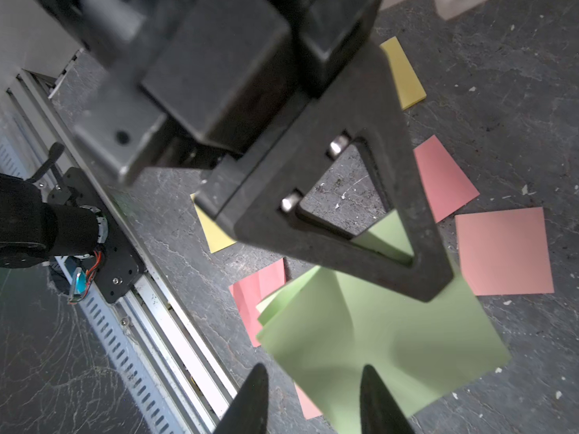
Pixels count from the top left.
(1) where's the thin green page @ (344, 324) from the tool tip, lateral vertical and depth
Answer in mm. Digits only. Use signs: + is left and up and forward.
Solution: [-11, 7, 16]
